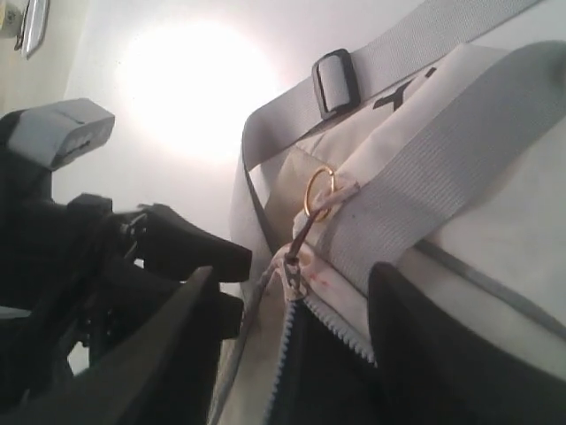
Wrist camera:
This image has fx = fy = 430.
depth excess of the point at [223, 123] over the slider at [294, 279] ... 0.211 metres
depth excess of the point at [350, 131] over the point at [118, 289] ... 0.088 metres
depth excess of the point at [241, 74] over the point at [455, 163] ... 0.213 metres
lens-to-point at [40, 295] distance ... 0.182 metres
